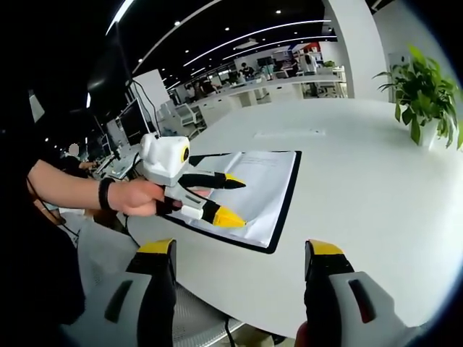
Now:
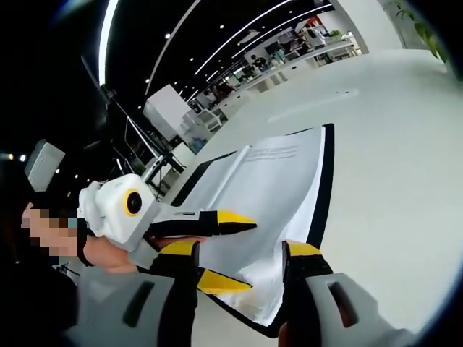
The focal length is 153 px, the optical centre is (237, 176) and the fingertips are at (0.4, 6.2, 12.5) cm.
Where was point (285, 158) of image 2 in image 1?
[269, 166]
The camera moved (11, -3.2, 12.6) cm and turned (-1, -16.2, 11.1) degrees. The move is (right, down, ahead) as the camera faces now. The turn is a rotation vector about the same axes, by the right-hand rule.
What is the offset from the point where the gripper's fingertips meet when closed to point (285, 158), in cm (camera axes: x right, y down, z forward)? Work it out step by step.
In image 1: (269, 166)
Lens distortion: small
Corrected for the turn = (269, 166) rotated by (1, 16.2, -11.1) degrees = (315, 151)
Disparity in x = 315 − 285 = 30 px
Pixels from centre = 315 − 237 = 78 px
Depth = (focal length × move right − pixels from centre × move ahead) ÷ disparity = (153 × 11 − 78 × 12.6) ÷ 30 = (1683 − 982.8) ÷ 30 = 700.2 ÷ 30 = 23.3 cm
Right of the camera ≈ 7.5 cm
Down from the camera ≈ -2.8 cm
From the fingertips = (right, down, depth) − fingertips = (7.5, -2.8, 23.3) − (0.4, 6.2, 12.5) = (7.1, -9.0, 10.8) cm
Is that point where the fingertips would close? no
